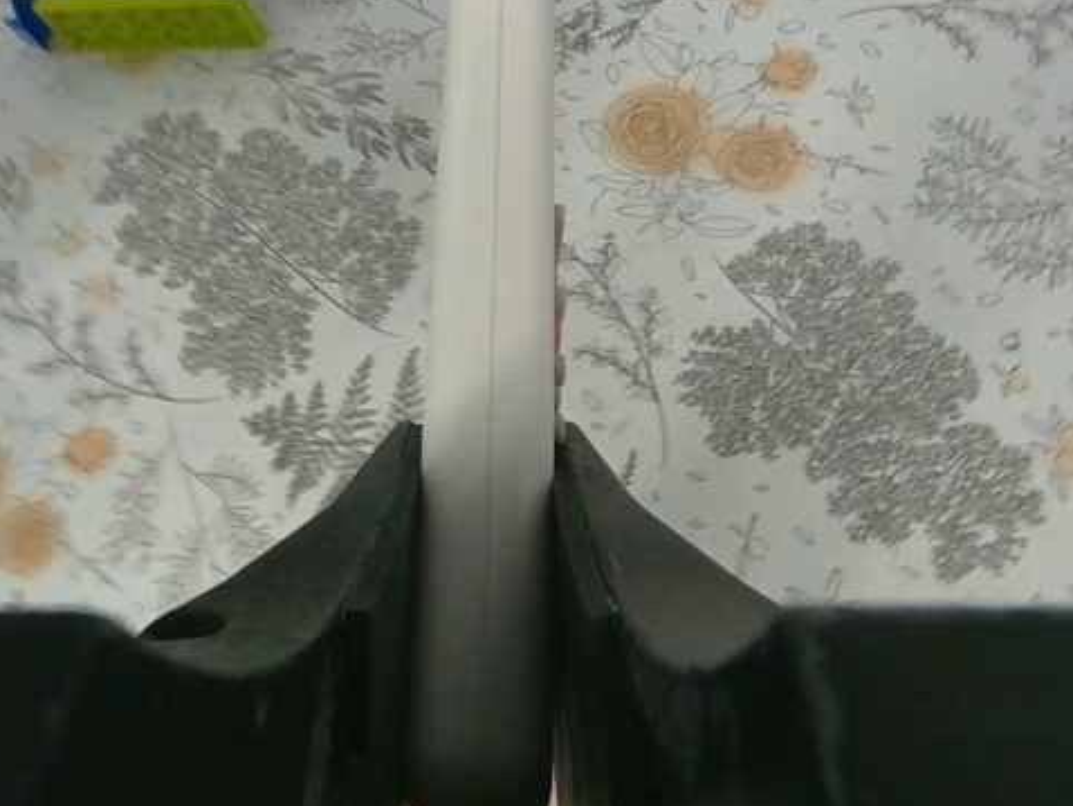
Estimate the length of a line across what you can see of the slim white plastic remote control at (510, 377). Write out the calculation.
Actual span ≈ 1.6 cm
Edge pixels: (427, 375), (557, 379)
Apparent span = √((557 − 427)² + (379 − 375)²) = 130 px
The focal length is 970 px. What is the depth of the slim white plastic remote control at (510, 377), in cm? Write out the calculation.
Distance from the camera = focal length × actual span / apparent span = 970 × 1.6 / 130 = 11.9 cm
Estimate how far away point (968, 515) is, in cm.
30.1
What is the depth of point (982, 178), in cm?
33.8
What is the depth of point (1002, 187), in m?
0.336
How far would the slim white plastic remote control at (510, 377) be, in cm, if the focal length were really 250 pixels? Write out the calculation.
Distance from the camera = focal length × actual span / apparent span = 250 × 1.6 / 130 = 3.1 cm
